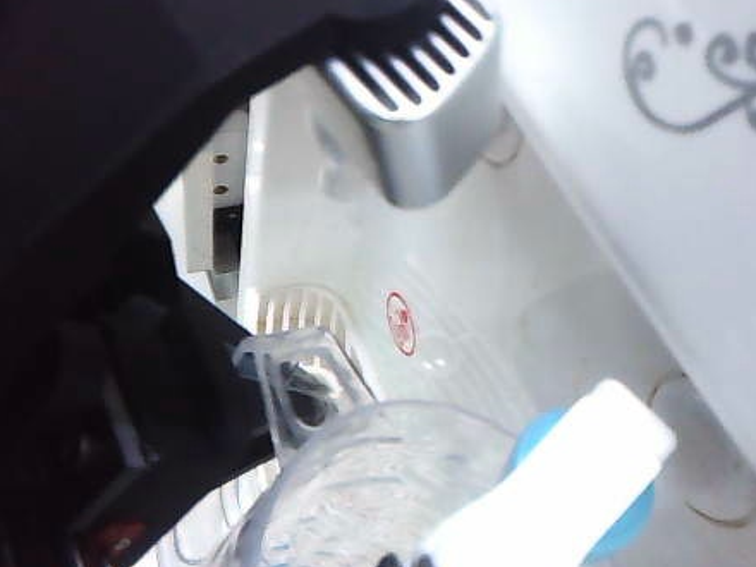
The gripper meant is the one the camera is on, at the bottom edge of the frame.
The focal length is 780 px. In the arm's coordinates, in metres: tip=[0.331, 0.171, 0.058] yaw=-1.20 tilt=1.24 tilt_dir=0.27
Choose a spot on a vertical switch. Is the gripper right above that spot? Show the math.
Vertical switch: pixel (557, 509)
Spot straight below the gripper: (399, 562)
Error right in the picture ≈ 0.020 m
Error up in the picture ≈ 0.007 m
Picture right, in the arm's axes = (cos(yaw), sin(yaw)) = (cos(-1.20), sin(-1.20)) = (0.362, -0.932)
Picture up, in the arm's axes = (-sin(yaw), cos(yaw)) = (0.932, 0.362)
Move = error right * picture right + error up * picture up = 0.020 * (0.362, -0.932) + 0.007 * (0.932, 0.362) = (0.014, -0.016) m
Goal = tip + move = (0.331, 0.171) + (0.014, -0.016) = (0.345, 0.155) m
Length of the move = sqrt(0.014^2 + (-0.016)^2) = 0.021 m
Lined up (within 0.02 m)? 0.021 >= 0.02, so no
